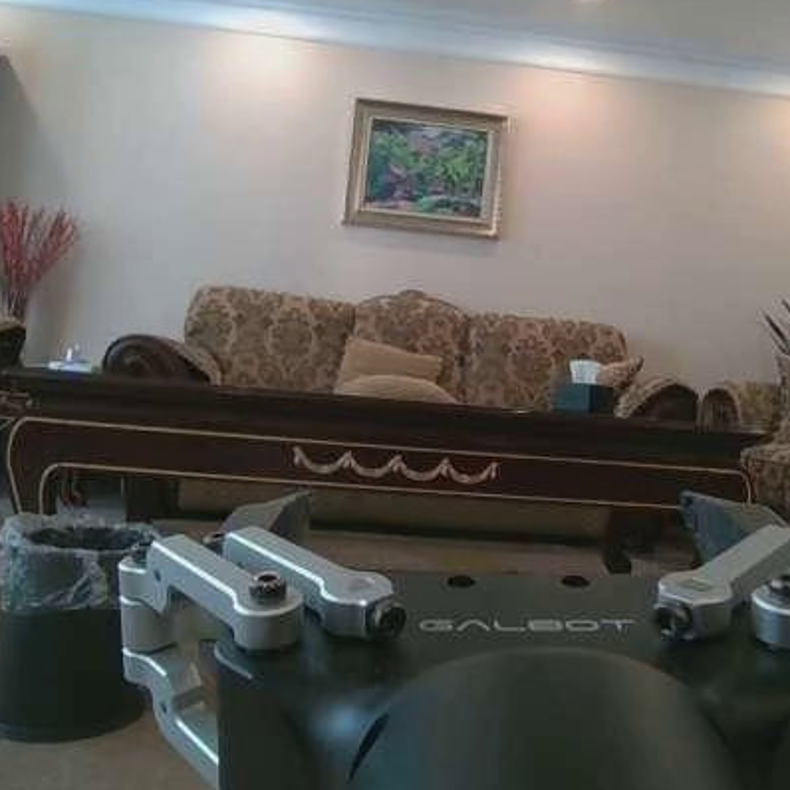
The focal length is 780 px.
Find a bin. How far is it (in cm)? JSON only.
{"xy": [58, 652], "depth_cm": 108.4}
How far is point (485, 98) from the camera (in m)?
4.081
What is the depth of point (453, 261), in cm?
397.9
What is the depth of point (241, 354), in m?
3.490
